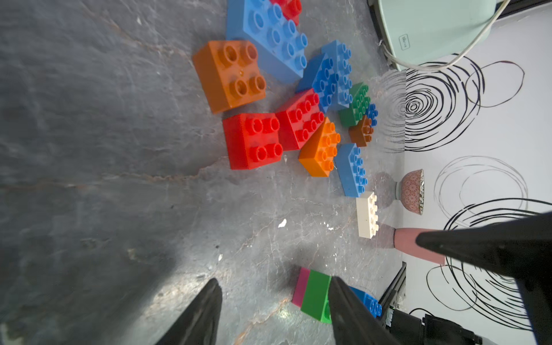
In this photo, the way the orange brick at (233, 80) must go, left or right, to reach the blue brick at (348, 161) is right.
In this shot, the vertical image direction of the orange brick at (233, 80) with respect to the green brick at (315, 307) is up.
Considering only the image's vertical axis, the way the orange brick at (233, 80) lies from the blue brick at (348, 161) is up.
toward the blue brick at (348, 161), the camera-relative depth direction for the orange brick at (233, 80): farther
